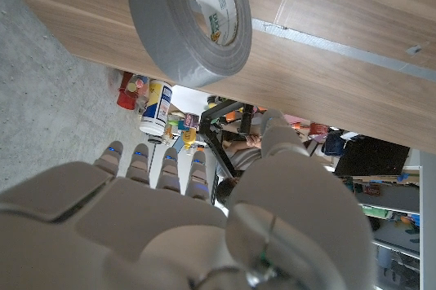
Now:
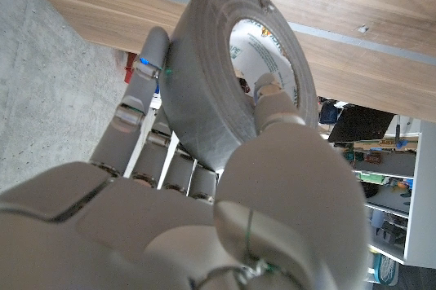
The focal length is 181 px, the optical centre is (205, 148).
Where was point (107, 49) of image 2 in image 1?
[99, 67]
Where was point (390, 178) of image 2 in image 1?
[393, 213]
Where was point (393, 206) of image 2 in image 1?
[400, 243]
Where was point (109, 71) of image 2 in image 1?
[99, 91]
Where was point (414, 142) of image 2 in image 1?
[415, 176]
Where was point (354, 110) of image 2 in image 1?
[364, 142]
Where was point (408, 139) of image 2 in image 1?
[409, 172]
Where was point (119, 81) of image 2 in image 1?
[111, 103]
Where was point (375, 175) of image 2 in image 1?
[378, 209]
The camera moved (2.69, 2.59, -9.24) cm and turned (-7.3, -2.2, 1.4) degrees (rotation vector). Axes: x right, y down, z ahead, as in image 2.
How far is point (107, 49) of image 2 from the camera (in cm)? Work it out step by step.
Same point in image 1: (99, 67)
Lens distortion: small, but non-square pixels can throw off triangulation
Depth by eye ≈ 70.7 cm
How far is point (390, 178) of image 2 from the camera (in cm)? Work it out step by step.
Same point in image 1: (393, 213)
Lens distortion: small, but non-square pixels can throw off triangulation
Depth by eye ≈ 177.0 cm
